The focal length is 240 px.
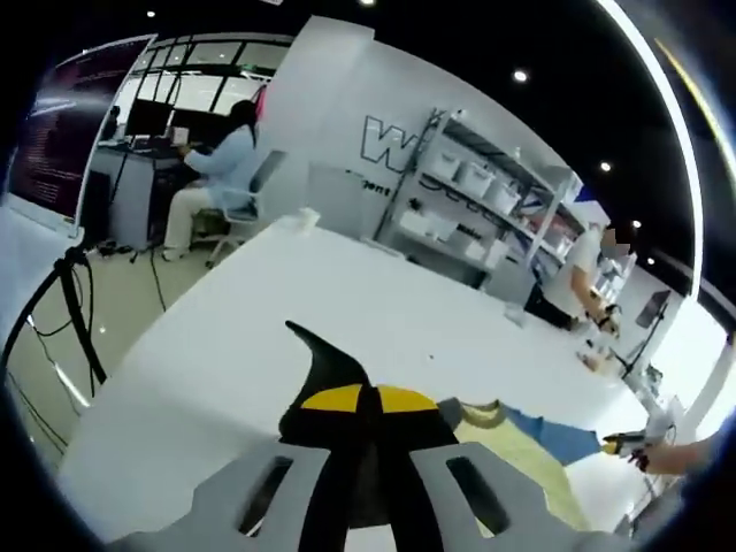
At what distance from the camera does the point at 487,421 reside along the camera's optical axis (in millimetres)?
342

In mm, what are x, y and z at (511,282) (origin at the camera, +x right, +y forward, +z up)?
(1289, 2020, -63)

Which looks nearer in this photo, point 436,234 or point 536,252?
point 436,234

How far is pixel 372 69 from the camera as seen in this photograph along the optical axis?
6.173 feet

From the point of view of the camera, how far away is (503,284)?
203.3cm

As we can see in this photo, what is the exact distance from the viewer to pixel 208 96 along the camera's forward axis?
6.865ft

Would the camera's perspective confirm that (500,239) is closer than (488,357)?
No

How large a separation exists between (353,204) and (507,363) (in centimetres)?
105.6

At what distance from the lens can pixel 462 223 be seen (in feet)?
8.834

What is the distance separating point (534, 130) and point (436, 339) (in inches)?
128.01

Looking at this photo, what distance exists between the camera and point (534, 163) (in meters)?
2.419

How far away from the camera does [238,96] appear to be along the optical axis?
2.194m

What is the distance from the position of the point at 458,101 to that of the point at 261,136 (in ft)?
6.968

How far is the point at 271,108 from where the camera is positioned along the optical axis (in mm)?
1844

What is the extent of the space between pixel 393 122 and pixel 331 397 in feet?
8.795

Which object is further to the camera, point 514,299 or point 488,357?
point 514,299

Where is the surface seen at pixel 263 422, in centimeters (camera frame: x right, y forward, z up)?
(-12.3, 22.1, -16.6)

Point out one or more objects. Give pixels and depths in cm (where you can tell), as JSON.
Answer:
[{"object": "desk", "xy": [132, 184]}, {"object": "white tabletop", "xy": [229, 345], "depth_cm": 29.2}]
